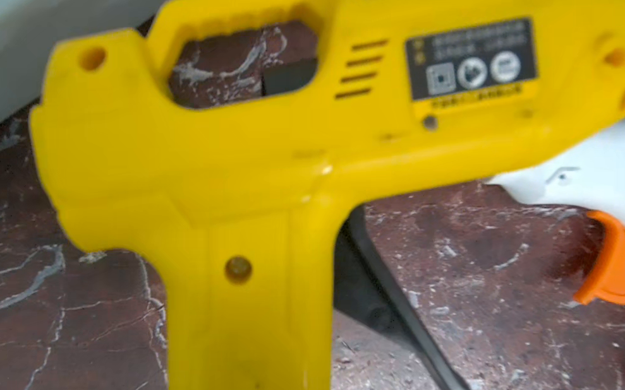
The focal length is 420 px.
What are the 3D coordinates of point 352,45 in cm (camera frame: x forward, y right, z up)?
(7.0, 0.6, 2.2)

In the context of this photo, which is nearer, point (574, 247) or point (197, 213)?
point (197, 213)

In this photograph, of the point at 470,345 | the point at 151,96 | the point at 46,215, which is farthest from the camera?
the point at 470,345

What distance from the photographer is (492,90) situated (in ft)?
0.238

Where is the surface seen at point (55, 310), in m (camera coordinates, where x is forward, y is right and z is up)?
(0.163, -0.109, -0.046)

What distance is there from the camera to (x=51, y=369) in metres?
0.163

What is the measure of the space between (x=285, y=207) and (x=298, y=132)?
0.011 meters

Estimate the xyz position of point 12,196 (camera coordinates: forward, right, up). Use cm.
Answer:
(16.0, -12.5, 0.0)

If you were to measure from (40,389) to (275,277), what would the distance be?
0.520 feet

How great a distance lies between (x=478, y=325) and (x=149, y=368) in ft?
0.456

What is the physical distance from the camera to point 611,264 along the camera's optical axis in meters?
0.181

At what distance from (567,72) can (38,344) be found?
0.194 meters

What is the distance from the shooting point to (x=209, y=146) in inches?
2.54

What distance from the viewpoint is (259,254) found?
6.8cm

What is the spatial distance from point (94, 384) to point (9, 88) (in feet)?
0.382

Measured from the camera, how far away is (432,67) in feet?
0.234

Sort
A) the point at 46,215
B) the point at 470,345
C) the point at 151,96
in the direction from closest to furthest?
the point at 151,96
the point at 46,215
the point at 470,345

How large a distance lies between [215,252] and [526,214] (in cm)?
15.9

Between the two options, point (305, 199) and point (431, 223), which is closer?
point (305, 199)

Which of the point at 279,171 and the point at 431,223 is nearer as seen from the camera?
the point at 279,171

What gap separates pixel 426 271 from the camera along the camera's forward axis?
0.183 metres

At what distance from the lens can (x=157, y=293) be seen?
169 mm

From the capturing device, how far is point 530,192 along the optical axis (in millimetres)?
170
